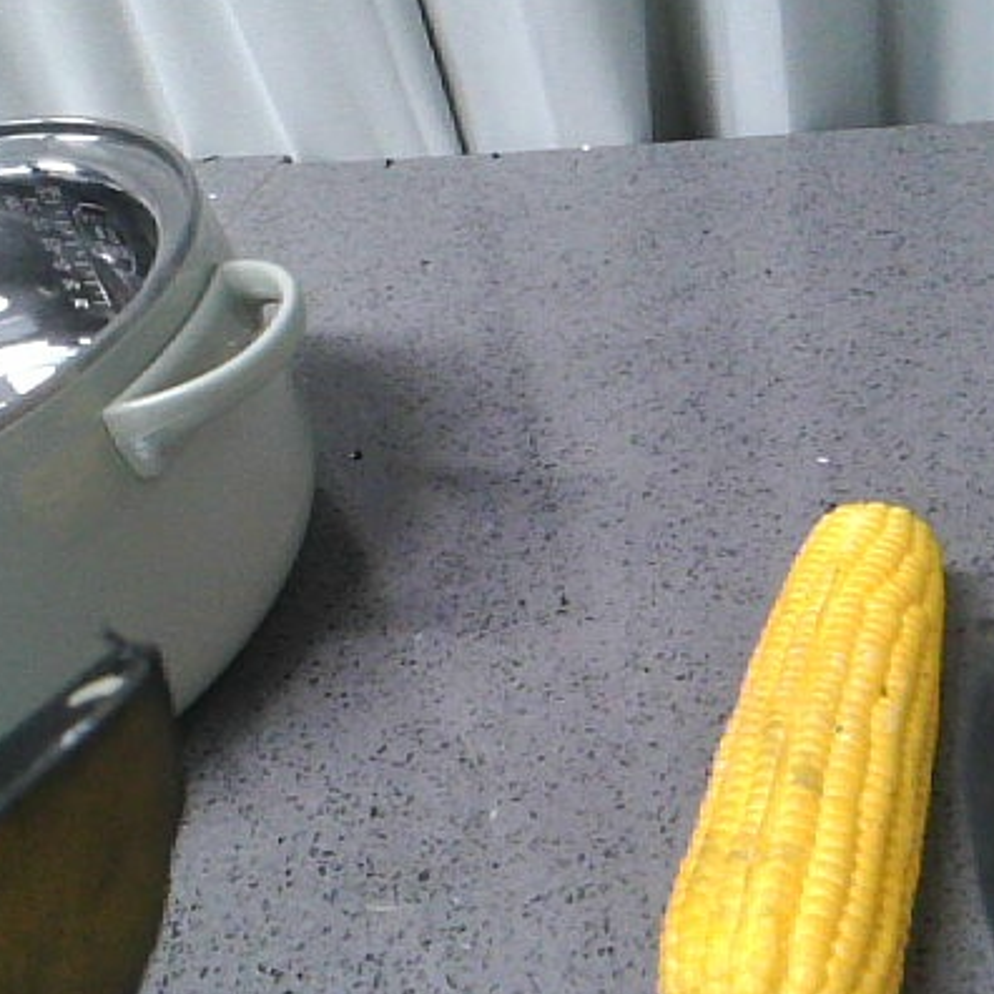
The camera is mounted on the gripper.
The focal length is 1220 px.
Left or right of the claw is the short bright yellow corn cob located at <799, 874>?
right
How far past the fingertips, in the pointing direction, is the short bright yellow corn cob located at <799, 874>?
roughly 4.4 in
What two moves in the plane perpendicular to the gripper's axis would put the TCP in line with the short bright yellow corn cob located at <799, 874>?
right 2.1 in, down 4.7 in
